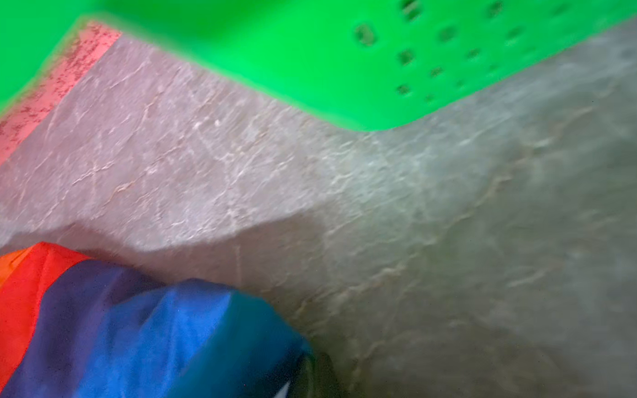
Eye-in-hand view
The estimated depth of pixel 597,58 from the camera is 8.0 cm.
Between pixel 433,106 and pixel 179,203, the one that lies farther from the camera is pixel 179,203.
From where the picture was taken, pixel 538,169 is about 8.2 cm away.
